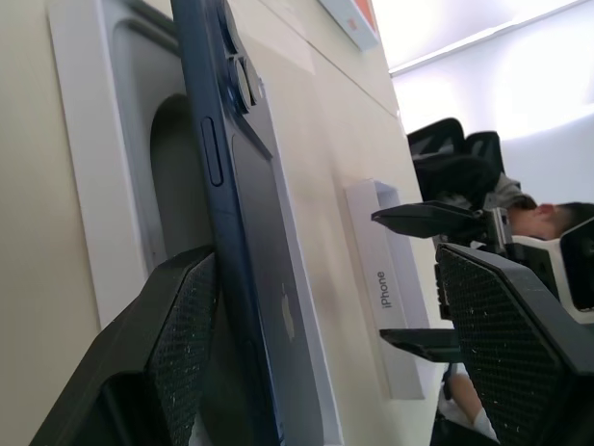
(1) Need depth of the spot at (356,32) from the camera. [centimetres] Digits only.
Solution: 48.7
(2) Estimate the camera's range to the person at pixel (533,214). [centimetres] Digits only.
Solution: 103.6
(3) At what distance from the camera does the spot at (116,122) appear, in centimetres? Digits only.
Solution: 10.3
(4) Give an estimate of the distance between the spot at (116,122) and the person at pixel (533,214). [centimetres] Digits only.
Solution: 116.7
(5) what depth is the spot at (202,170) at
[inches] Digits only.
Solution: 3.8
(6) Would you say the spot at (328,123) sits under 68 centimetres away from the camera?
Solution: Yes
